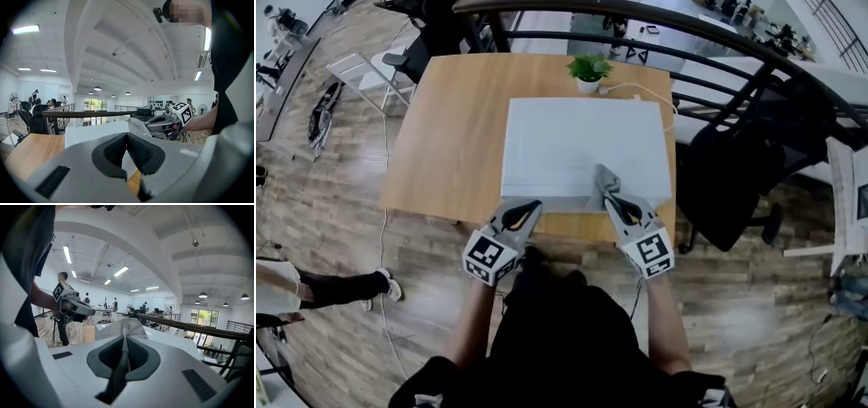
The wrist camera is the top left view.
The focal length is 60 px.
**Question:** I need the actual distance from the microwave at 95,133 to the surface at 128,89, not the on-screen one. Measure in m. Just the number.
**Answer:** 6.270

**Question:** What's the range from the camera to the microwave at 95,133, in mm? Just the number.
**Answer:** 301

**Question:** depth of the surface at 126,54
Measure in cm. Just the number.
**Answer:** 255.2

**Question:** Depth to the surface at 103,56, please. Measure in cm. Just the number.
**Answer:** 255.4

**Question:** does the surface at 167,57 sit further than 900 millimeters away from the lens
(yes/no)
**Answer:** yes

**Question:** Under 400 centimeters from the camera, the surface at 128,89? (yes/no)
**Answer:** no

